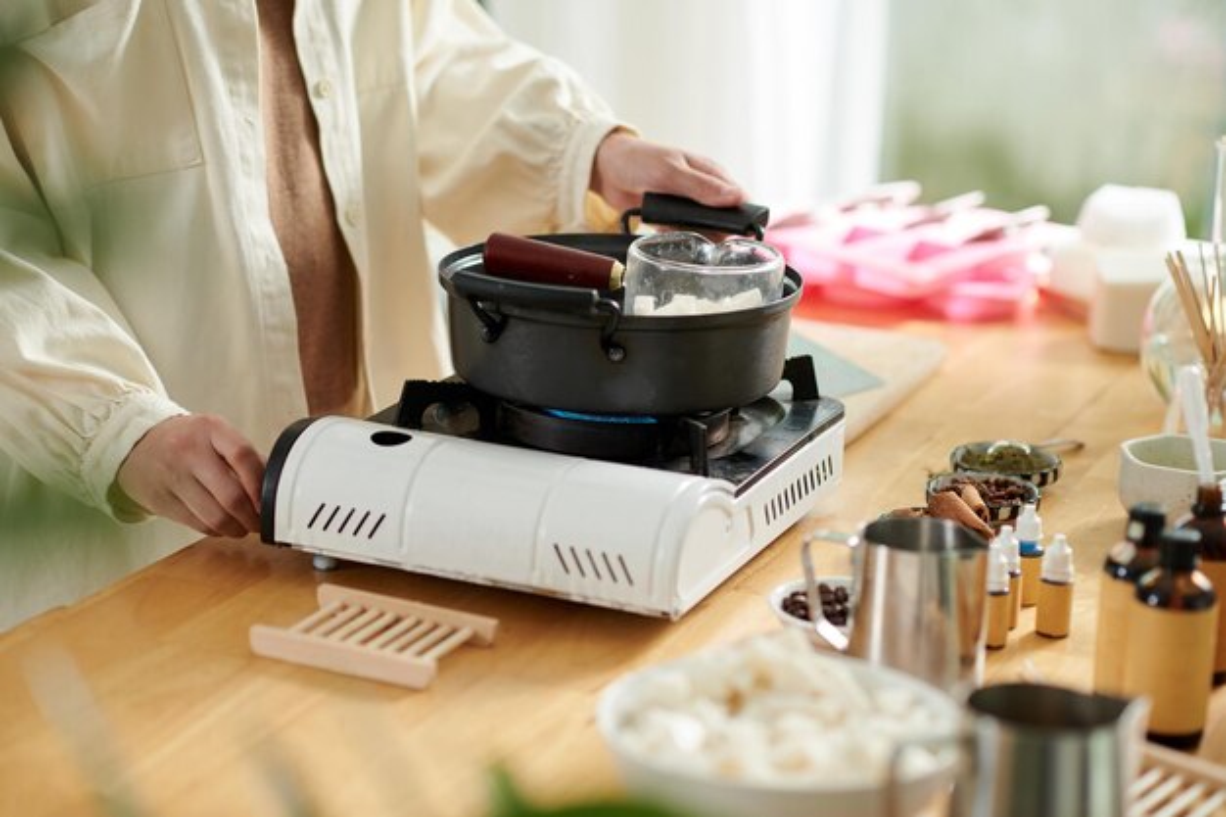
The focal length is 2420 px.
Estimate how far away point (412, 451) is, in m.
1.487
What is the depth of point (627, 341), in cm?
145.3
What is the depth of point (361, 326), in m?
1.955
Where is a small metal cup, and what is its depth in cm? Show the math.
Position in the image: (913, 598)
Opposite edges: (833, 531), (982, 676)
Size in pixels = √((982 − 833)² + (676 − 531)²) = 208 px
Actual size ≈ 11.0 cm
Depth = focal length × actual size / size in pixels = 2420 × 11.0 / 208 = 128.0 cm
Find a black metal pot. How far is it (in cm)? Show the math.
Position in the image: (608, 343)
Opposite edges: (451, 324), (780, 363)
Size in pixels = √((780 − 451)² + (363 − 324)²) = 331 px
Actual size ≈ 20.2 cm
Depth = focal length × actual size / size in pixels = 2420 × 20.2 / 331 = 147.7 cm
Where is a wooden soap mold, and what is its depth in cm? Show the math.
Position in the image: (373, 637)
Opposite edges: (251, 637), (496, 633)
Size in pixels = √((496 − 251)² + (637 − 633)²) = 245 px
Actual size ≈ 14.3 cm
Depth = focal length × actual size / size in pixels = 2420 × 14.3 / 245 = 141.2 cm
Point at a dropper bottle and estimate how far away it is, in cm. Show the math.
Position in the image: (1174, 643)
Opposite edges: (1170, 745), (1176, 531)
Size in pixels = √((1176 − 1170)² + (745 − 531)²) = 214 px
Actual size ≈ 11.2 cm
Depth = focal length × actual size / size in pixels = 2420 × 11.2 / 214 = 126.7 cm
